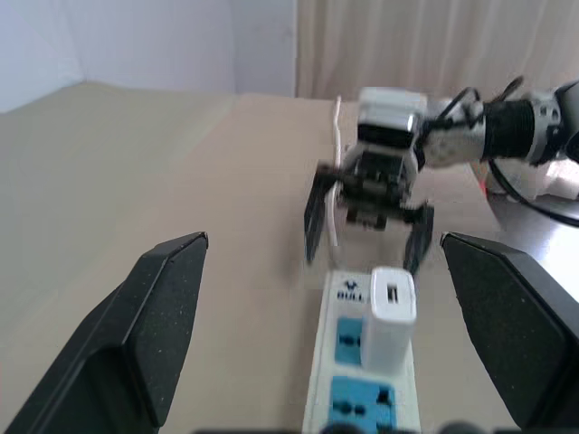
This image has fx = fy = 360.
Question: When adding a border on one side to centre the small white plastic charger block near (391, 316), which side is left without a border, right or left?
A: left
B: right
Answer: A

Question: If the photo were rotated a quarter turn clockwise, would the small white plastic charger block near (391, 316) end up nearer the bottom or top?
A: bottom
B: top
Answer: A

